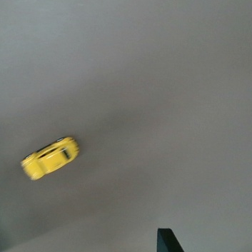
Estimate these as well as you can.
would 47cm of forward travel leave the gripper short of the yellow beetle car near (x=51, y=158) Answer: No
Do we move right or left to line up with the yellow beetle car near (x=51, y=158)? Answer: Left
